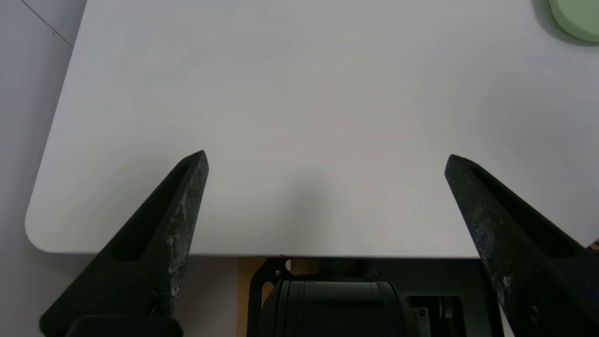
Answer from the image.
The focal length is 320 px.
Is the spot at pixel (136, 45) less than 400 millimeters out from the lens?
yep
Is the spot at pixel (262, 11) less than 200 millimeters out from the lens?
nope
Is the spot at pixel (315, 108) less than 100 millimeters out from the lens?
nope
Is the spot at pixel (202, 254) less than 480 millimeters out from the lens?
yep
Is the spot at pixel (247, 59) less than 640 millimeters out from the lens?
yep
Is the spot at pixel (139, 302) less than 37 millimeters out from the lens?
nope
